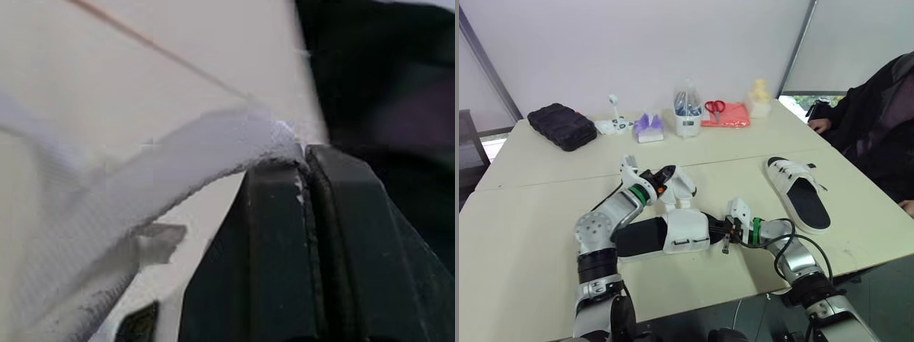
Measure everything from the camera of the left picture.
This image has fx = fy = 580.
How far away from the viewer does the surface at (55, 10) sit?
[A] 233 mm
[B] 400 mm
[A] 233 mm
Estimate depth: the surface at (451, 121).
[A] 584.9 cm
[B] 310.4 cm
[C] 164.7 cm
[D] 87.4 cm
[D] 87.4 cm
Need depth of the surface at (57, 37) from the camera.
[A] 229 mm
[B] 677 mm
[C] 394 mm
[A] 229 mm
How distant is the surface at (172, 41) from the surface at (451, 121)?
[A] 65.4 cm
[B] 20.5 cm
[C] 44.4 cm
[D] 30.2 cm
[A] 65.4 cm
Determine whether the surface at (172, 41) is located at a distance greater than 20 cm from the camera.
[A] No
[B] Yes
[B] Yes
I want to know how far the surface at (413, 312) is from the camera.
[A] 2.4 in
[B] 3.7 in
[A] 2.4 in
